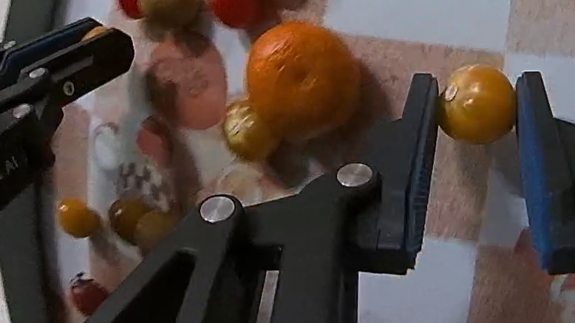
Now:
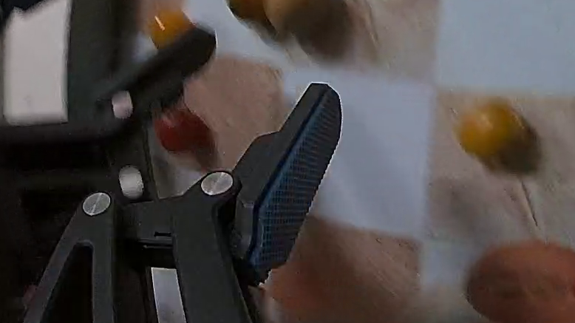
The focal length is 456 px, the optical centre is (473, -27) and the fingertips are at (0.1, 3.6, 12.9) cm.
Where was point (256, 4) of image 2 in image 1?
[130, 230]
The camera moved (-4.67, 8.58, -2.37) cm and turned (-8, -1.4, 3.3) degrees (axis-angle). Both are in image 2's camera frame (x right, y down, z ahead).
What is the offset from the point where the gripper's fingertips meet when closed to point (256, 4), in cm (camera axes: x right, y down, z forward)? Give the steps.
In image 1: (130, 230)
Lens distortion: too large to triangulate
Depth ≈ 16.6 cm
Right of the camera ≈ -8.6 cm
Down from the camera ≈ 1.2 cm
From the fingertips = (right, down, depth) − fingertips = (-8.6, 1.2, 16.6) − (0.1, 3.6, 12.9) = (-8.7, -2.4, 3.7) cm
Between the fingers? no
